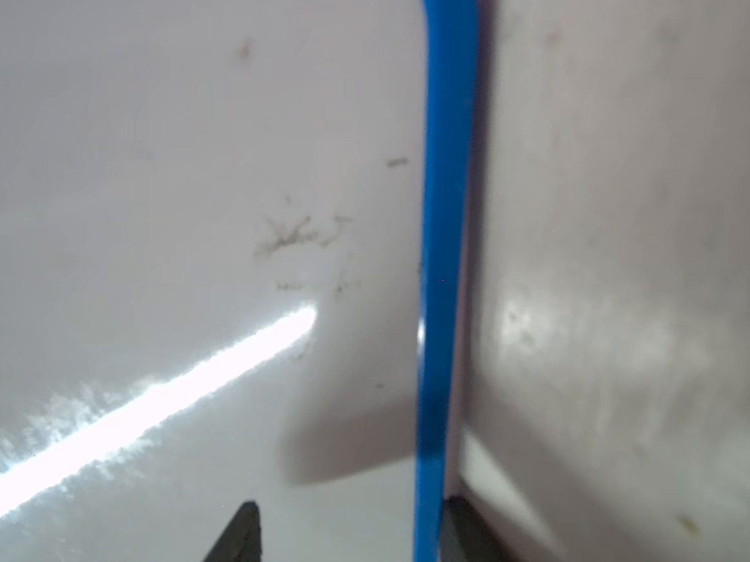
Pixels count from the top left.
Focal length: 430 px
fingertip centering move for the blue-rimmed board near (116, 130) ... left: 4 centimeters, up: 8 centimeters
